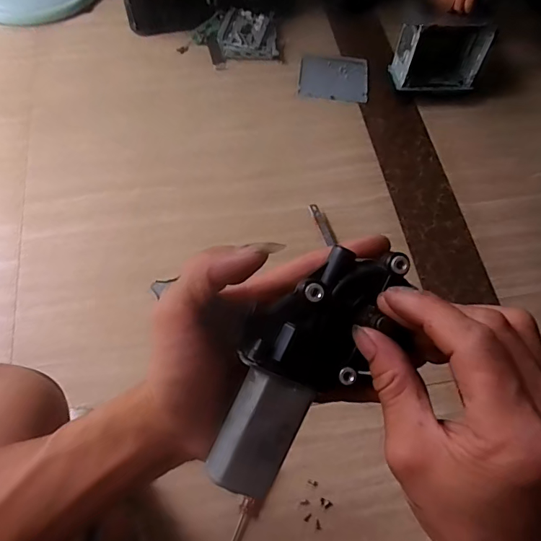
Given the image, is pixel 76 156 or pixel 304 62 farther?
pixel 304 62

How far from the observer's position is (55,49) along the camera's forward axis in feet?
3.890

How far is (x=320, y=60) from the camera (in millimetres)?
1152

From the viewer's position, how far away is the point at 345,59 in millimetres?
1147

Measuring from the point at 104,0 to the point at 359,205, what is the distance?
988mm

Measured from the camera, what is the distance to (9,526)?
0.217 metres

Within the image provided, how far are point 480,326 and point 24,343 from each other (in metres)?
0.825

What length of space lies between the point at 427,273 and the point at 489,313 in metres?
0.735

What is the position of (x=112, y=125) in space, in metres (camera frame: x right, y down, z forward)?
(-0.377, -0.348, 1.012)

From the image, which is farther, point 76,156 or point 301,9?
point 301,9

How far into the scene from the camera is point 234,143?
105.8 centimetres

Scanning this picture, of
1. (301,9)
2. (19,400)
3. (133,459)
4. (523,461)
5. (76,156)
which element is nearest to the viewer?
(523,461)

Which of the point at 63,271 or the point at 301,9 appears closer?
the point at 63,271

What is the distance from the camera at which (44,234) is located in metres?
0.866

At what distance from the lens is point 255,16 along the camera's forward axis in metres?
1.133

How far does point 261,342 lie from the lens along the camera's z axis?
216 millimetres

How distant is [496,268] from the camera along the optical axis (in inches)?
35.51

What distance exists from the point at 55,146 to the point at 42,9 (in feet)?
2.027

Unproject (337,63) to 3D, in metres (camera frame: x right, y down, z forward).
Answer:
(0.181, -0.562, 1.147)

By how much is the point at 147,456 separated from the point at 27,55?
1325 millimetres

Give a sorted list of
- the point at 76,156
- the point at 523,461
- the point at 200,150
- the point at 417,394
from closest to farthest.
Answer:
the point at 523,461 < the point at 417,394 < the point at 76,156 < the point at 200,150

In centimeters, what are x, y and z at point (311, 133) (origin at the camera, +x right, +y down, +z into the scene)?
(10.5, -34.8, 107.1)

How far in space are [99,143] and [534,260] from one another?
991 millimetres
